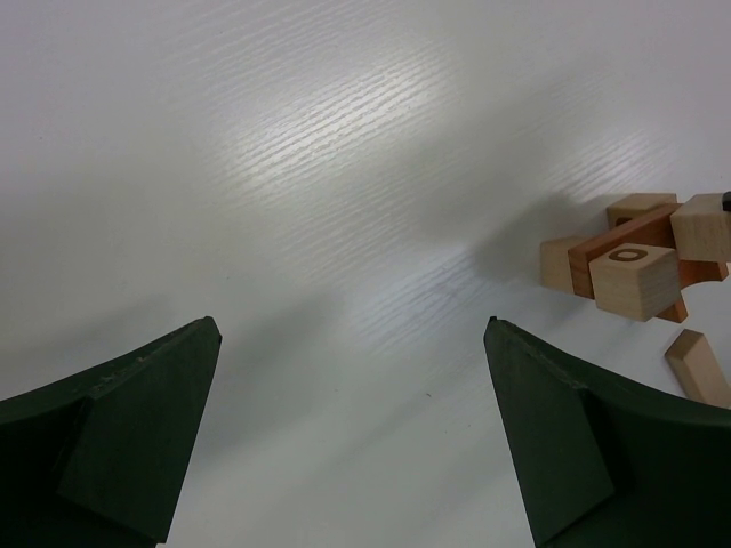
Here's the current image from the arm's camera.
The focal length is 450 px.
If the gripper sweeps from the far right of the camera view to the far left, does it pass the pale tan cube near (701, 223) before or after passing its current position? before
Because of the tan block near (635, 279), which side of the frame is the risky lane, left or right? right
